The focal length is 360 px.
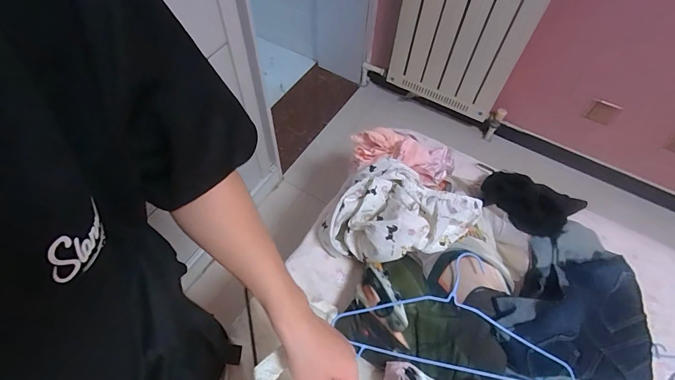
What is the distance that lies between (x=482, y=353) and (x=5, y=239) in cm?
70.5

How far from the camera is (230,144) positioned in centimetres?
33.4

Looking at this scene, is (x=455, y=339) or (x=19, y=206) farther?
(x=455, y=339)

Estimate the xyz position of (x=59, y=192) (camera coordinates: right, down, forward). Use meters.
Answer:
(-0.225, 0.002, 0.290)

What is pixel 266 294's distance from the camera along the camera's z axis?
15.35 inches

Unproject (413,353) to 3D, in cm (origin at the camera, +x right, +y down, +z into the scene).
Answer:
(14.3, 30.8, 67.5)

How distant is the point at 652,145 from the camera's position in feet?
4.90

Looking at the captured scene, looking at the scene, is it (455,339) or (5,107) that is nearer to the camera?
(5,107)

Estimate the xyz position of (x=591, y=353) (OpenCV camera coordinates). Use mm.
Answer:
(532, 341, 750)

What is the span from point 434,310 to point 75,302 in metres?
0.58

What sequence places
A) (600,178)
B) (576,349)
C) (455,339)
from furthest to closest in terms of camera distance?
(600,178)
(576,349)
(455,339)

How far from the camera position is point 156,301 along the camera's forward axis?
360mm

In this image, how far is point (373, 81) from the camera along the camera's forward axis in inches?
71.98

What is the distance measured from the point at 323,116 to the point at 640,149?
1416 millimetres

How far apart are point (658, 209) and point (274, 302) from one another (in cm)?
193.3

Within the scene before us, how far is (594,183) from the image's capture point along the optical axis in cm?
168.8

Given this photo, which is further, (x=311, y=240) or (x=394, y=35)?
(x=394, y=35)

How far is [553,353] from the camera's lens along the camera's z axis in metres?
0.66

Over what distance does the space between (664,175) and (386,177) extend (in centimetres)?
148.3

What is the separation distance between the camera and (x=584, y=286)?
2.693ft

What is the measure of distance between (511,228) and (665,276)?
1.481 feet

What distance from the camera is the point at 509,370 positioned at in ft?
2.15

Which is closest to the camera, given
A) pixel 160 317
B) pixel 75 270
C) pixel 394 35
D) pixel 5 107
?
pixel 75 270
